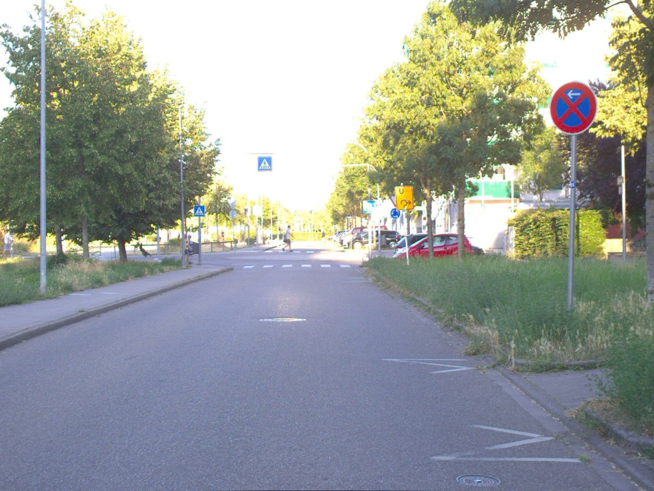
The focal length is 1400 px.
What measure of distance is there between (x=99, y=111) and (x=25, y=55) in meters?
3.59

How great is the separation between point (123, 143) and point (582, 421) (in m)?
34.9

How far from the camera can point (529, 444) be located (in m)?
9.93

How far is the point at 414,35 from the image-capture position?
42297mm

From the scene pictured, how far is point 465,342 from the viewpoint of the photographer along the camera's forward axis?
18687 mm

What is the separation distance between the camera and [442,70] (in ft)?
136

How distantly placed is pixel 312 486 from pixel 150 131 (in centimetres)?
3622

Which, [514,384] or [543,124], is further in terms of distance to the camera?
[543,124]

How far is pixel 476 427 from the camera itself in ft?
35.3

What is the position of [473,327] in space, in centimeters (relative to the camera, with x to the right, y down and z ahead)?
(205, 114, 1962)

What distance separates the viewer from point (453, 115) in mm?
44517

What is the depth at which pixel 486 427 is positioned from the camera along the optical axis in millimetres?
10809

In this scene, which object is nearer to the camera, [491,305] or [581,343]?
[581,343]

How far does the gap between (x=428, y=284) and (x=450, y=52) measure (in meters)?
14.0

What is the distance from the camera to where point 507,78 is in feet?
134

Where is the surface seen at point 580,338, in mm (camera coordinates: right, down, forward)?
(2689, 977, 14880)

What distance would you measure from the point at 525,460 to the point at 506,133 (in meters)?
32.1

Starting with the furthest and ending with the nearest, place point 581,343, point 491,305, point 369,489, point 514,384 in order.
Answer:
point 491,305
point 581,343
point 514,384
point 369,489

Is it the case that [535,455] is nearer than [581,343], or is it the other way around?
[535,455]

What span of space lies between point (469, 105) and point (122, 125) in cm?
1080

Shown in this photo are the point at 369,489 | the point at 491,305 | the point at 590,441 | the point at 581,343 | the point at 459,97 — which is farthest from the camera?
the point at 459,97

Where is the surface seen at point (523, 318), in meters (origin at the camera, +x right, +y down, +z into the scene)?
(2.20, 0.80, 15.65)

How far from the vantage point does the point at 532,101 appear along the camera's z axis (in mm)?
41256
